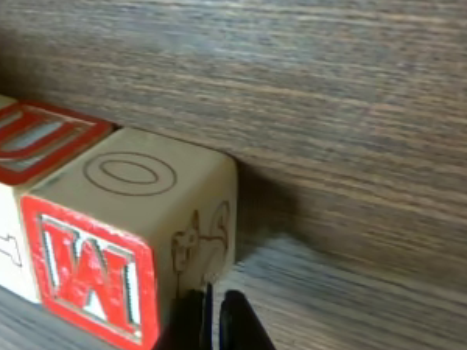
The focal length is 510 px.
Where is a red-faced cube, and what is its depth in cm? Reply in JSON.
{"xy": [131, 213], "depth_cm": 8.6}
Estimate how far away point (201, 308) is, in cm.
8.3
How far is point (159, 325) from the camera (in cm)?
8.8
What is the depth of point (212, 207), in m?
0.097
